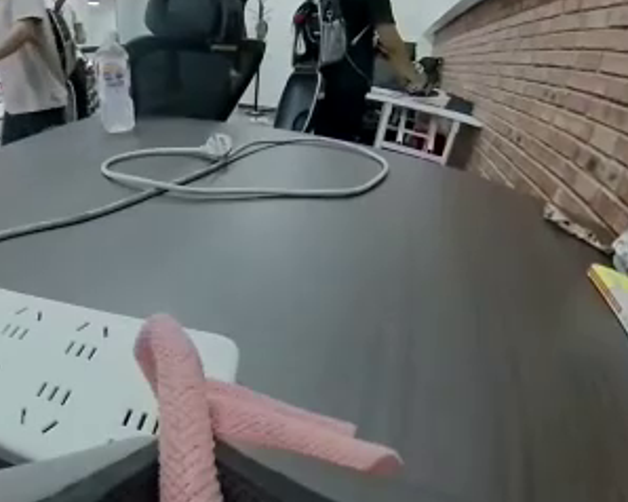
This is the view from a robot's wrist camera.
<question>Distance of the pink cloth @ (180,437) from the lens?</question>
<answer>Roughly 7.6 cm.</answer>
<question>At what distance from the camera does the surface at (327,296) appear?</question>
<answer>Roughly 24.0 cm.</answer>
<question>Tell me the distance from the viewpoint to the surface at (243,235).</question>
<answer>Roughly 28.6 cm.</answer>
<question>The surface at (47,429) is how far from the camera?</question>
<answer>Roughly 8.0 cm.</answer>
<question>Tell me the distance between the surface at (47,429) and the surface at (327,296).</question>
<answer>Roughly 19.6 cm.</answer>
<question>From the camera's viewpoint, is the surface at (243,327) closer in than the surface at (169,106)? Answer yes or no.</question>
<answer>Yes.</answer>
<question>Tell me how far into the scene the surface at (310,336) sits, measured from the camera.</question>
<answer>Roughly 20.3 cm.</answer>
